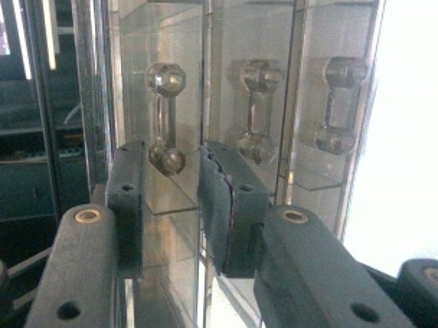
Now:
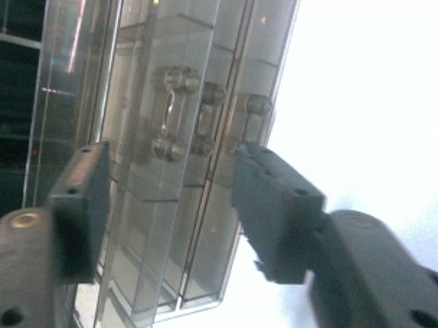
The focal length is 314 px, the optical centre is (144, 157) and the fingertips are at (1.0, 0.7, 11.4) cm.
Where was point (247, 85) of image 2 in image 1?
[323, 45]
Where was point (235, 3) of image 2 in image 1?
out of view
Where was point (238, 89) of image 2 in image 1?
[308, 54]
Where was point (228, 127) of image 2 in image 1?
[299, 112]
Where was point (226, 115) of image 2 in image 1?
[294, 97]
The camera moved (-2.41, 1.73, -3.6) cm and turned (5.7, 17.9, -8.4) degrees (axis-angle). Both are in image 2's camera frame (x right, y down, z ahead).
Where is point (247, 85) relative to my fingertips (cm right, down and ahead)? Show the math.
Same point in image 1: (323, 45)
Lens distortion: small
Without the rotation = (323, 45) rotated by (-5.7, -17.9, 8.4) degrees = (217, 107)
Disparity in x = 217 - 247 = -30 px
Pixels from centre = 217 - 144 = 73 px
Depth = (focal length * move right - pixels from centre * move ahead) / disparity = (314 * (-2.41) - 73 * (-3.6)) / (-30) = (-756.74 - (-262.8)) / (-30) = -493.94 / (-30) = 16.5 cm
Right of the camera = (x - centre x) * depth / focal length = (247 - 144) * 16.5 / 314 = 5.4 cm
Down from the camera = (y - centre y) * depth / focal length = (85 - 157) * 16.5 / 314 = -3.8 cm
From the fingertips = (right, down, depth) - fingertips = (5.4, -3.8, 16.5) - (1.0, 0.7, 11.4) = (4.4, -4.5, 5.1) cm
Is that point where the fingertips would close? no
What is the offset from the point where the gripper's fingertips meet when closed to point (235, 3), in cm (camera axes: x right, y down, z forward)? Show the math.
Same point in image 1: out of view, so can't triangulate
Estimated depth ~ 14.9 cm
Right of the camera = (x - centre x) * depth / focal length = (235 - 144) * 14.9 / 314 = 4.3 cm
Down from the camera = (y - centre y) * depth / focal length = (3 - 157) * 14.9 / 314 = -7.3 cm
From the fingertips = (right, down, depth) - fingertips = (4.3, -7.3, 14.9) - (1.0, 0.7, 11.4) = (3.3, -8.0, 3.5) cm
Is that point where the fingertips would close? no
